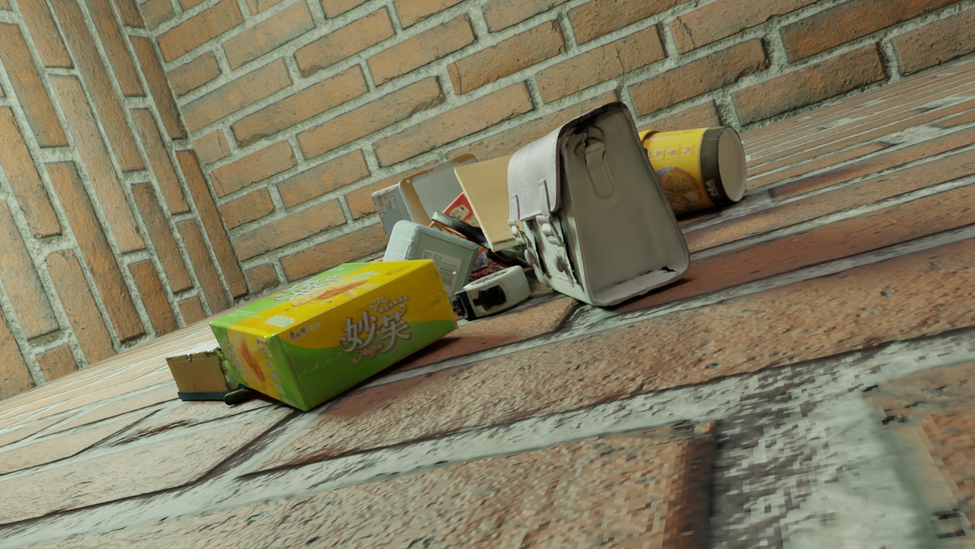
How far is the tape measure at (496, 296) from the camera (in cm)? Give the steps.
Endpoints: (454, 310), (528, 280)
Real size ≈ 7.9 cm
Size in pixels = √((528 - 454)² + (310 - 280)²) = 80 px
Focal length ≈ 700 px
Distance from the camera = focal length × real size / size in pixels = 700 × 7.9 / 80 = 69.1 cm
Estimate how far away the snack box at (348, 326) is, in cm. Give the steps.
Endpoints: (234, 374), (442, 279)
Real size ≈ 21.3 cm
Size in pixels = √((442 - 234)² + (374 - 279)²) = 229 px
Distance from the camera = focal length × real size / size in pixels = 700 × 21.3 / 229 = 65.1 cm
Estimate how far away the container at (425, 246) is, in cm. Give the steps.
Endpoints: (388, 240), (470, 275)
Real size ≈ 10.4 cm
Size in pixels = √((470 - 388)² + (275 - 240)²) = 89 px
Distance from the camera = focal length × real size / size in pixels = 700 × 10.4 / 89 = 81.8 cm
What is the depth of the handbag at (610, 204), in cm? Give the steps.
Endpoints: (552, 131), (624, 301)
Real size ≈ 16.0 cm
Size in pixels = √((624 - 552)² + (301 - 131)²) = 185 px
Distance from the camera = focal length × real size / size in pixels = 700 × 16.0 / 185 = 60.5 cm
